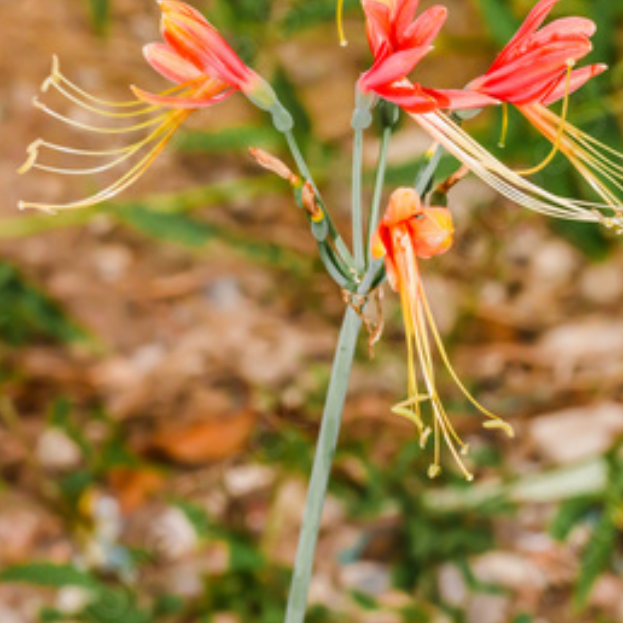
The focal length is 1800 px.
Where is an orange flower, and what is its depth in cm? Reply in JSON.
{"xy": [418, 319], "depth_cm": 41.4}
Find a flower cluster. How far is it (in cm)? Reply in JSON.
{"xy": [443, 124], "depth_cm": 42.9}
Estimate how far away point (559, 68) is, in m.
0.42
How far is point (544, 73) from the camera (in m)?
0.42
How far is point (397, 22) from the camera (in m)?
0.41
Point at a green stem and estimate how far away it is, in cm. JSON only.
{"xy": [358, 199], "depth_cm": 42.5}
